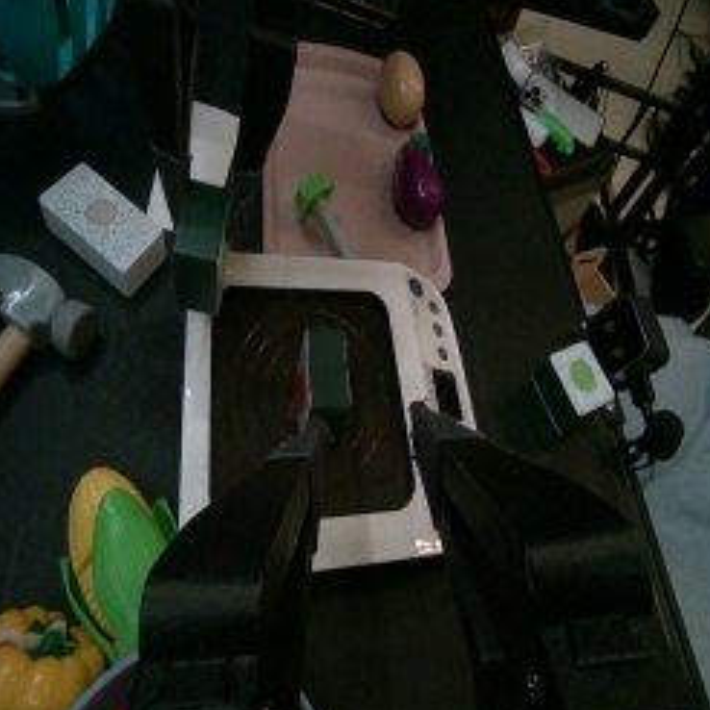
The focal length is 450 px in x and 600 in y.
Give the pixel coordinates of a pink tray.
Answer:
[353,119]

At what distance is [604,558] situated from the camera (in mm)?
59

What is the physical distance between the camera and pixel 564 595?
0.06m

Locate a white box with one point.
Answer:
(102,226)

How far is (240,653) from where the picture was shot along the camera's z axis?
0.06m

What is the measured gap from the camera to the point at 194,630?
0.203 feet

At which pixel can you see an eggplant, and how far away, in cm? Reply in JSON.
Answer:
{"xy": [419, 186], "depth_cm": 35.0}

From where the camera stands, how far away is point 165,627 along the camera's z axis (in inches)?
2.45

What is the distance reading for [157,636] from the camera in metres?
0.06
